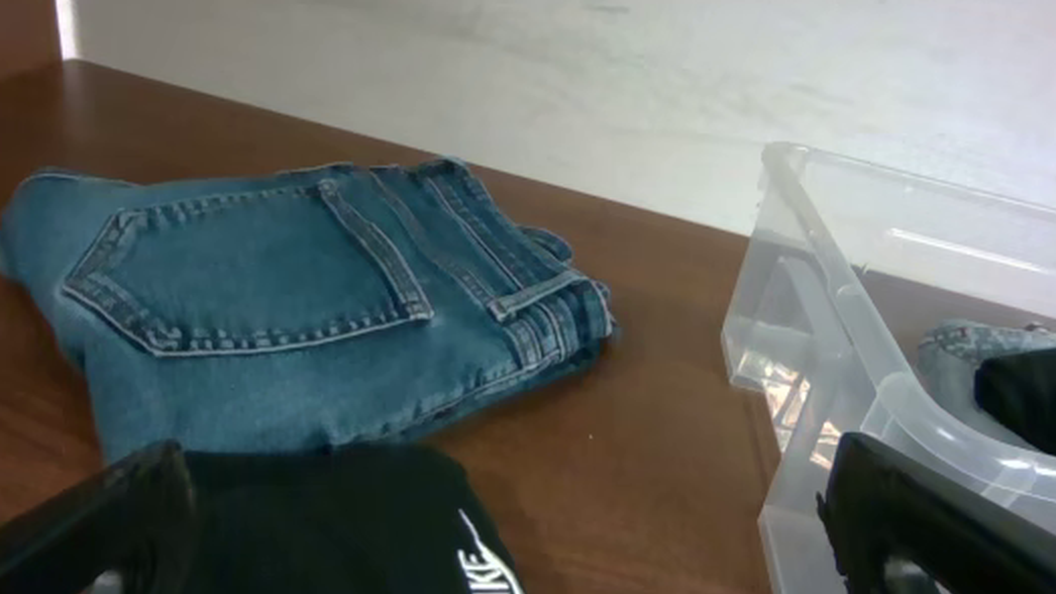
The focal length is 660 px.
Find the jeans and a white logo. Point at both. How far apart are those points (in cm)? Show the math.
Jeans: at (301, 310), depth ≈ 31.1 cm
White logo: at (481, 562), depth ≈ 23.1 cm
Difference in the image plane ≈ 12.1 cm
Depth difference = 31.1 - 23.1 = 8.0 cm
Total distance = sqrt(difference in the image plane^2 + depth difference^2) = sqrt(12.1^2 + 8.0^2) = 14.5 cm
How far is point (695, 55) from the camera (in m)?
0.56
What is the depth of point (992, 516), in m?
0.07
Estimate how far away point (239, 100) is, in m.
0.67
